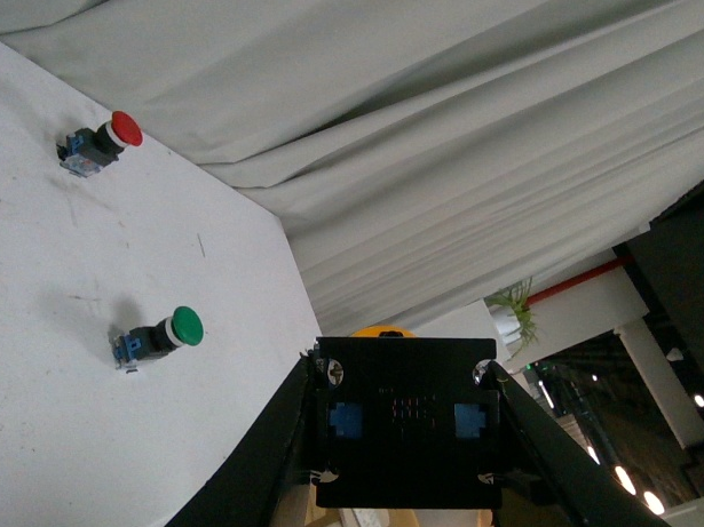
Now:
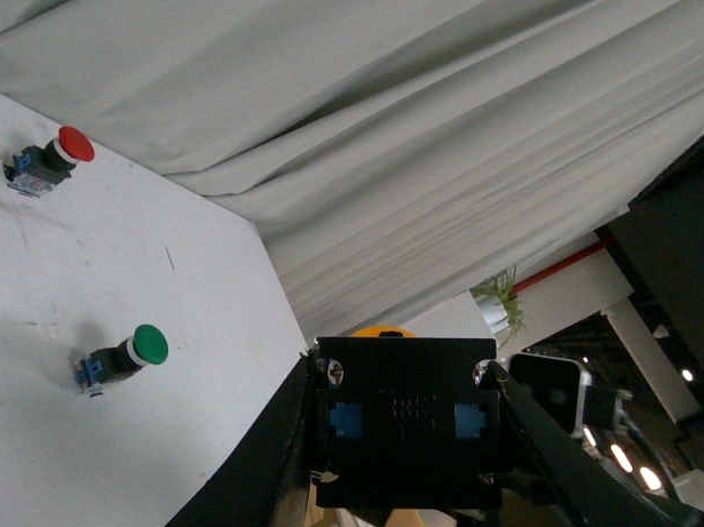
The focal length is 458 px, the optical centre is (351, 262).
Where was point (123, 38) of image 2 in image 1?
[177, 29]
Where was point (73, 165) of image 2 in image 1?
[122, 148]
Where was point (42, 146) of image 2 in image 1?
[95, 129]
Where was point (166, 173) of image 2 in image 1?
[201, 162]
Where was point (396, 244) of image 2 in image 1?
[416, 247]
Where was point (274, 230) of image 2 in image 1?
[297, 226]
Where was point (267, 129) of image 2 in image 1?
[302, 126]
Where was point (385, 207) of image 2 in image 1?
[408, 210]
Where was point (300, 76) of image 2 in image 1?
[340, 75]
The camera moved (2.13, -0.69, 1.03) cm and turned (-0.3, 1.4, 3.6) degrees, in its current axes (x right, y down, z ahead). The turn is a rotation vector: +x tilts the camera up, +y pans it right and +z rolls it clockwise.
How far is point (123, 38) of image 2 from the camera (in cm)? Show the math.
Same point in image 1: (177, 29)
Lens distortion: small
Without the rotation = (177, 29) rotated by (0.3, -1.4, -3.6) degrees = (149, 36)
Disparity in x = 149 - 123 = 26 px
Pixels from centre = 149 - 351 = -202 px
Depth = (focal length * move right - pixels from centre * move ahead) / disparity = (458 * 2.13 - (-202) * 1.03) / 26 = (975.54 - (-208.06)) / 26 = 1183.6 / 26 = 45.5 cm
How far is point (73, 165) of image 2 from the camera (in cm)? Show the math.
Same point in image 1: (122, 148)
Lens distortion: small
Without the rotation = (122, 148) rotated by (0.3, -1.4, -3.6) degrees = (101, 159)
Disparity in x = 101 - 73 = 28 px
Pixels from centre = 101 - 351 = -250 px
Depth = (focal length * move right - pixels from centre * move ahead) / disparity = (458 * 2.13 - (-250) * 1.03) / 28 = (975.54 - (-257.5)) / 28 = 1233.04 / 28 = 44.0 cm
